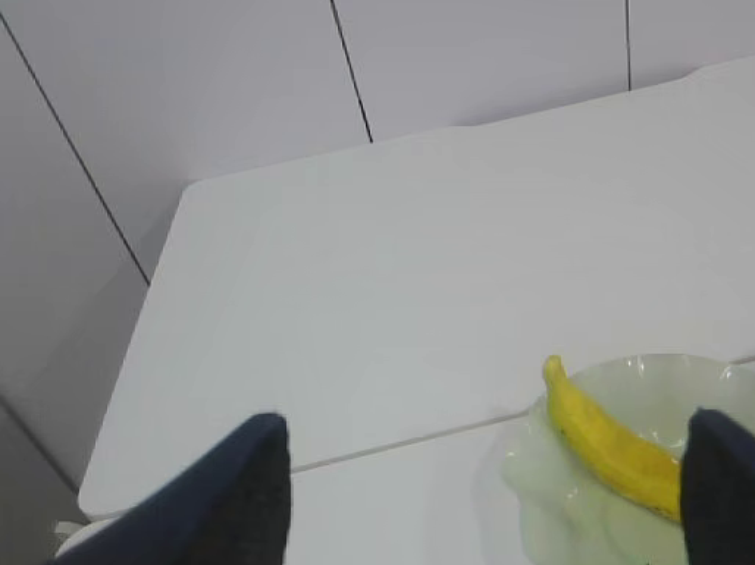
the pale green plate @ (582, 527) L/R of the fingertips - Right.
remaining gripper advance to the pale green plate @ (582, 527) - 307 mm.
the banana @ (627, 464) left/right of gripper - Right.
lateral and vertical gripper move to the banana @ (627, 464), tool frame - Right by 106 mm and down by 236 mm.
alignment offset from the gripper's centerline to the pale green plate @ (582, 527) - Right by 73 mm and down by 275 mm.
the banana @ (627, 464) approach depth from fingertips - 326 mm.
